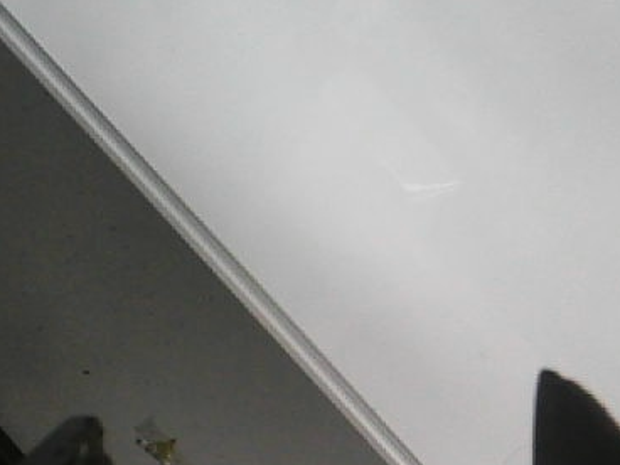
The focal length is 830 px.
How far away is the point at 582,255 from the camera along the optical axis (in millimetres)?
338

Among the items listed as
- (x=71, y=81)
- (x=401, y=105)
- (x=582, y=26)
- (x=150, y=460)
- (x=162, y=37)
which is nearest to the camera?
(x=582, y=26)

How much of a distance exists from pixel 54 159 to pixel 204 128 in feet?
2.586

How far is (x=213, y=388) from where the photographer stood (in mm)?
1115

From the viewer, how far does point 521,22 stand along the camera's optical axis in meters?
0.313

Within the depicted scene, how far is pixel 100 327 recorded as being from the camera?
1.103m

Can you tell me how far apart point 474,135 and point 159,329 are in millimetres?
839

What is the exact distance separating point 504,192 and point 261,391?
83.0 cm

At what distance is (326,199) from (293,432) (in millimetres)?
783

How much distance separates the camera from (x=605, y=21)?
29.7 centimetres

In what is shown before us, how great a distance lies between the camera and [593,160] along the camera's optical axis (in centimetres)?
31.9

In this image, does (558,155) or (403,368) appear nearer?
(558,155)

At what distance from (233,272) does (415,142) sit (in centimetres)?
13.7

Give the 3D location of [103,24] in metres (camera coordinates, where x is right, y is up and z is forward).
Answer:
(-0.104, 0.104, 0.421)

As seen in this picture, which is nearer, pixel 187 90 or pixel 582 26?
pixel 582 26

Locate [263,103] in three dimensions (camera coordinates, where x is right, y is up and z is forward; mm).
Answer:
(-22, 61, 391)

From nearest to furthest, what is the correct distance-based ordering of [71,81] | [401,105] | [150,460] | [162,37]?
[401,105], [162,37], [71,81], [150,460]

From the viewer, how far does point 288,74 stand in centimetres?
37.7

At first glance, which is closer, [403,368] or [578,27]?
[578,27]

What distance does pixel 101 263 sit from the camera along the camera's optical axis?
1123mm

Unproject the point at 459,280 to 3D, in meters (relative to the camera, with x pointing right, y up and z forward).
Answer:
(0.068, -0.022, 0.376)

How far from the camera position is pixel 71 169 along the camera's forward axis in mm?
1145
